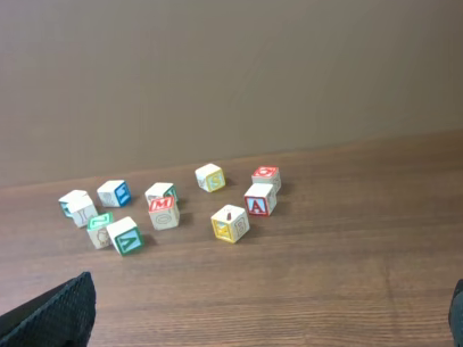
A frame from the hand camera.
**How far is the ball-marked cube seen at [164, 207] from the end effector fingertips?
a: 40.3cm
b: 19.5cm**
a: 40.3cm

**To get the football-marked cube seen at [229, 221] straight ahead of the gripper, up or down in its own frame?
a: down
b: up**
a: down

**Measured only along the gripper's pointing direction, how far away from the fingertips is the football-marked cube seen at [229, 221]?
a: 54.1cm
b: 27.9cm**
b: 27.9cm

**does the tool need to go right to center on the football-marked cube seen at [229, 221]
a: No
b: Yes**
a: No

